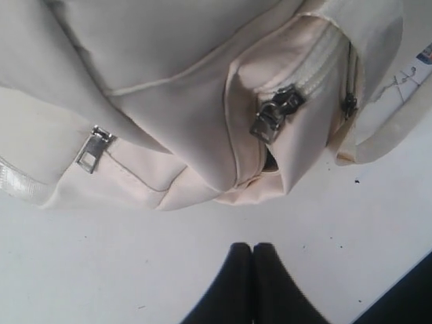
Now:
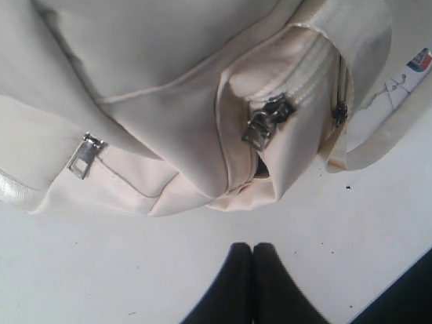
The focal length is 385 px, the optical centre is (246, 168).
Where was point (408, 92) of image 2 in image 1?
[417, 84]
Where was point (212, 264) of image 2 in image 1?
[219, 258]
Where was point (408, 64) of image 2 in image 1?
[417, 57]
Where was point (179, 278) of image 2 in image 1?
[187, 272]
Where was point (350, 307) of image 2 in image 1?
[359, 301]
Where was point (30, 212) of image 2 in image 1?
[38, 206]
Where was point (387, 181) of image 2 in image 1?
[396, 175]
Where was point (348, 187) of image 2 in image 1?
[357, 181]
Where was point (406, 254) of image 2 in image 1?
[415, 249]
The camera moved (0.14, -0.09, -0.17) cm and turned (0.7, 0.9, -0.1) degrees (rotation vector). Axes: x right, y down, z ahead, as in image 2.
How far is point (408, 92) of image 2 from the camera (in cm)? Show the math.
Same point in image 1: (417, 84)
Lens distortion: small
With the camera's turn undone = (417, 84) rotated by (-0.7, -0.9, 0.1) degrees = (410, 90)
Parallax in x = 410 - 408 = 2 px, too small to triangulate
Depth by eye ≈ 32.2 cm
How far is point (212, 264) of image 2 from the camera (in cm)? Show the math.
Same point in image 1: (219, 258)
Lens distortion: small
With the camera's turn undone = (219, 258) rotated by (-0.7, -0.9, 0.1) degrees = (213, 263)
Parallax in x = 213 - 212 = 1 px, too small to triangulate
Depth by eye ≈ 27.1 cm
